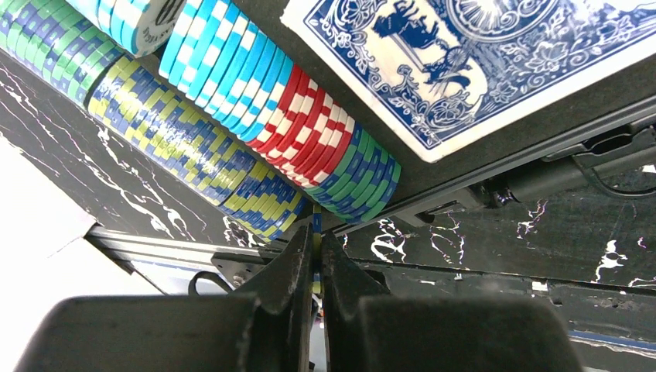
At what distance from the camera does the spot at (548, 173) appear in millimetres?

140 mm

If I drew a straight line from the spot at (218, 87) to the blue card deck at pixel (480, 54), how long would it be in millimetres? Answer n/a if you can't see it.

74 mm

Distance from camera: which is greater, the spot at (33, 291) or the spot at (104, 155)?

The spot at (33, 291)

